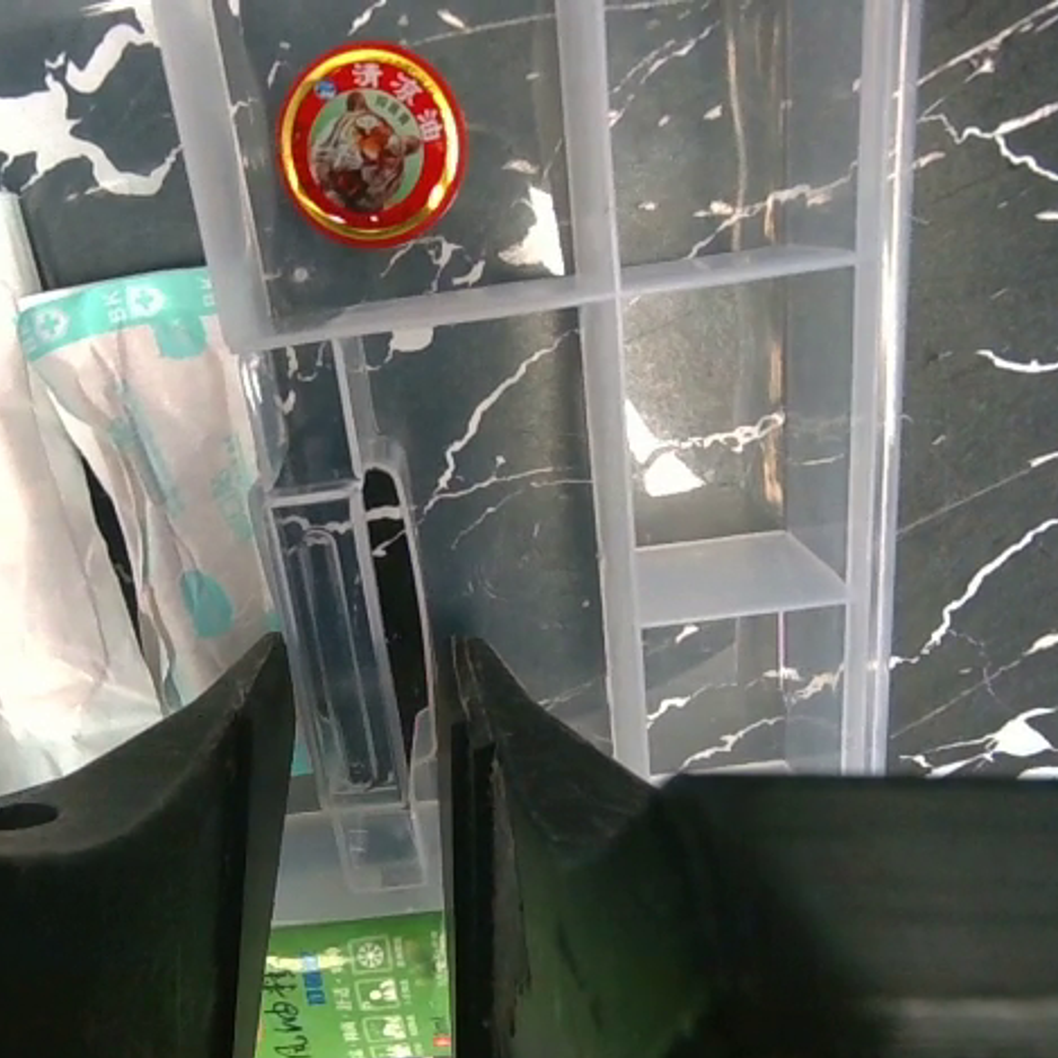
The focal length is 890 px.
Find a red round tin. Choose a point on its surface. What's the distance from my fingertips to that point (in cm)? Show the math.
Where the fingertips would meet: at (368, 649), depth ≈ 14.9 cm
Red round tin: at (373, 125), depth ≈ 11.7 cm
Forward = object depth - fingertip depth = 11.7 - 14.9 = -3.2 cm
Right of the fingertips ≈ 0.2 cm
Down from the fingertips ≈ -7.3 cm
Straight-line distance = √(forward² + right² + down²) = √((-3.2)² + 0.2² + (-7.3)²) = 8.0 cm
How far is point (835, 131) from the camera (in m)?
0.125
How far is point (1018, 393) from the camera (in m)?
0.137
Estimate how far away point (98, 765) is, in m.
0.087
